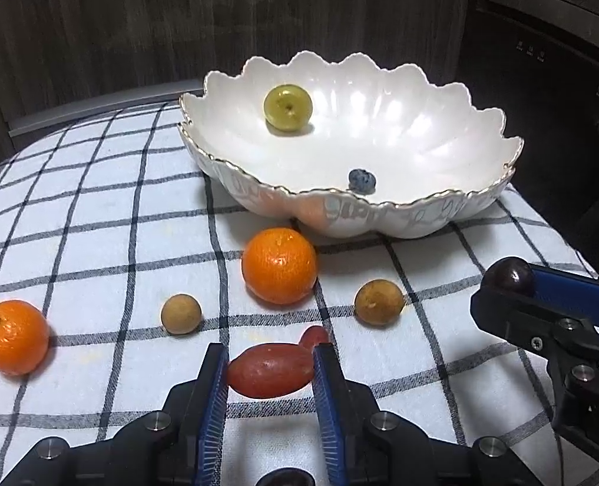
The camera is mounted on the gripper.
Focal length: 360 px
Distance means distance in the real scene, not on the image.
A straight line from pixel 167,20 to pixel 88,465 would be 69.0 centimeters long.
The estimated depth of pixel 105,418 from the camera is 15.1 centimeters.
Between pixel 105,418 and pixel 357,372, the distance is 13.6 centimeters.
